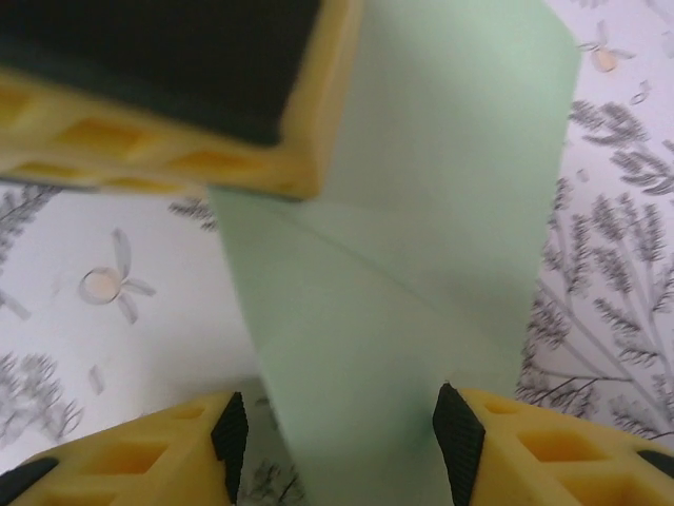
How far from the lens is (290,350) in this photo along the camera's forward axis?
0.335 feet

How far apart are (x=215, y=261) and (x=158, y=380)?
0.031 m

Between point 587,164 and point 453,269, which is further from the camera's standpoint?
point 587,164

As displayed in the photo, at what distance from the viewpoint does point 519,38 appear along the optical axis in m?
0.138

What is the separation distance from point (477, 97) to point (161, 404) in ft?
0.409

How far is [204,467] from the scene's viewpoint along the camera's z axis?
2.65 inches

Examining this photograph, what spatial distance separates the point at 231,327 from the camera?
4.00 inches

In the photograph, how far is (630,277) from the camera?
5.15 inches

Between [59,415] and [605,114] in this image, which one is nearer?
[59,415]

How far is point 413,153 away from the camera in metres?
0.121

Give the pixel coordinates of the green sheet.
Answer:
[421, 211]

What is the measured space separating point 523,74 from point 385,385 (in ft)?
0.362

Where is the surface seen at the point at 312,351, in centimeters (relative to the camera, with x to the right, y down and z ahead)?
(-0.7, 2.5, 10.3)

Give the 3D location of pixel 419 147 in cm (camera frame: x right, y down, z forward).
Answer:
(2.3, -3.1, 12.1)

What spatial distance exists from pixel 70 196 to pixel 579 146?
0.502 ft

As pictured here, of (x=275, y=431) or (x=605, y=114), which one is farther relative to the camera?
(x=605, y=114)

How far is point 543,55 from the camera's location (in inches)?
5.52

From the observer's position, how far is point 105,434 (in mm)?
70
